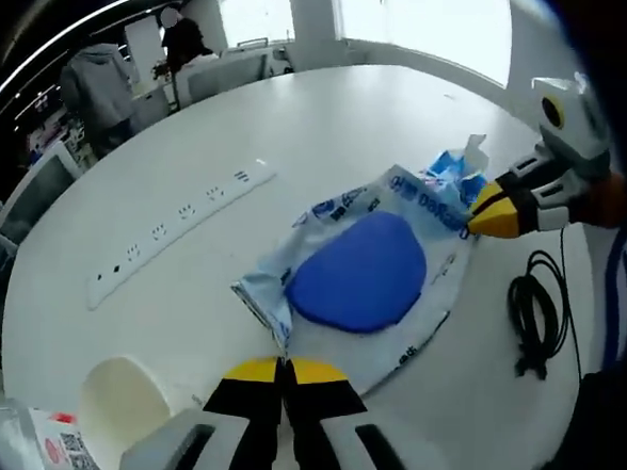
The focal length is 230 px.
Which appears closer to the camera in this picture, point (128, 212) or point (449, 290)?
point (449, 290)

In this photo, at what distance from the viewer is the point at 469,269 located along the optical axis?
180 mm

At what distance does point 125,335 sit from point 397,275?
0.267m

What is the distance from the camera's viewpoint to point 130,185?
329 mm

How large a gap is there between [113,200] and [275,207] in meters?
0.355

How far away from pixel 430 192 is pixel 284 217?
0.148 metres

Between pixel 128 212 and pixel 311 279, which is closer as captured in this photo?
pixel 311 279

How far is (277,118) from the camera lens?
15.57 inches

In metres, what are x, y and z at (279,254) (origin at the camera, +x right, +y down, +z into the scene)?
(-0.021, 0.012, 0.143)

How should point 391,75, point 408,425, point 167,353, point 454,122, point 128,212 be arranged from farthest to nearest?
point 391,75
point 454,122
point 128,212
point 167,353
point 408,425

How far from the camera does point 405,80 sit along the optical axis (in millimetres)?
583

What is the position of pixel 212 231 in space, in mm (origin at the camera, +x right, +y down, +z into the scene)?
(-109, -5, 230)

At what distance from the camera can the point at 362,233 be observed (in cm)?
17.9

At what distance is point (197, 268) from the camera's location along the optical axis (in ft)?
0.666

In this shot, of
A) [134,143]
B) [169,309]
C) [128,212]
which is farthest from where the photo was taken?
[134,143]

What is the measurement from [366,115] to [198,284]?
0.393 metres

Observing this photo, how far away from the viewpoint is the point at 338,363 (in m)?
0.117

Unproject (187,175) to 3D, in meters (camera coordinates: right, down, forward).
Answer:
(-0.196, -0.098, 0.309)

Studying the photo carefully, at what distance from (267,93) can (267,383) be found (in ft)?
2.116

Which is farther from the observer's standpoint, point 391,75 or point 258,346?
point 391,75

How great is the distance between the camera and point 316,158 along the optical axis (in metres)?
0.296

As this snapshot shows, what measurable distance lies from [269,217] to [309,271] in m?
0.107

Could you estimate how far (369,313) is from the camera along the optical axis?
13.3cm
